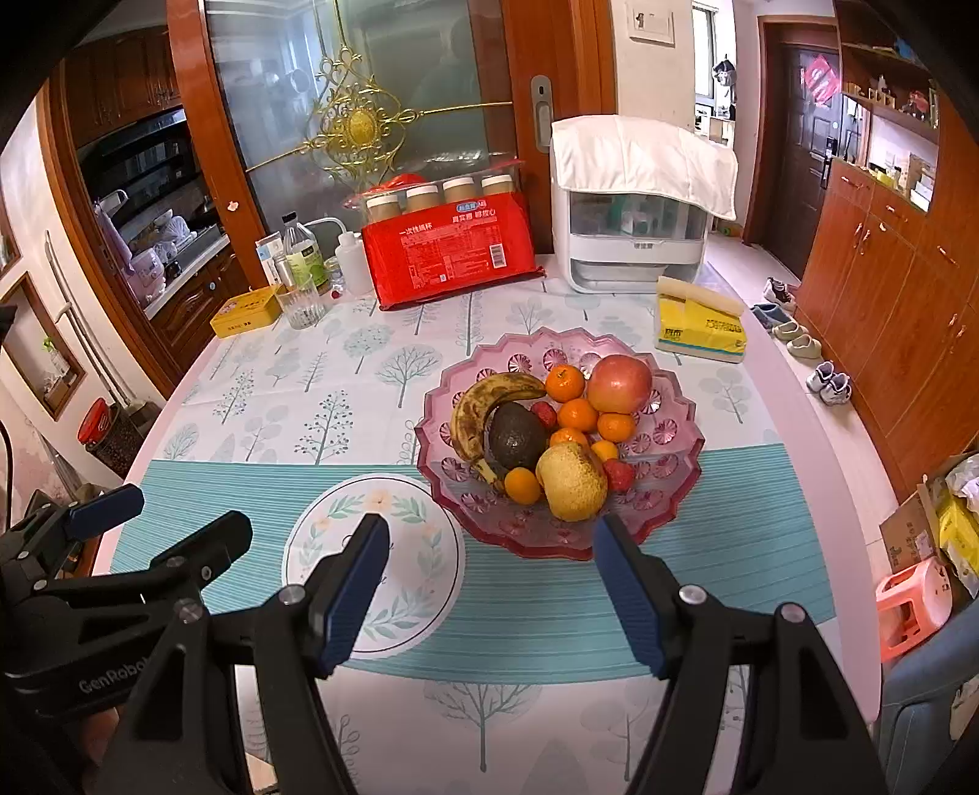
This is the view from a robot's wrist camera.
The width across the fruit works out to sixty-one millimetres.
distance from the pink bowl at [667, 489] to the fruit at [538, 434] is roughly one hundred thirty-five millimetres
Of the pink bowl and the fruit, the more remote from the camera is the fruit.
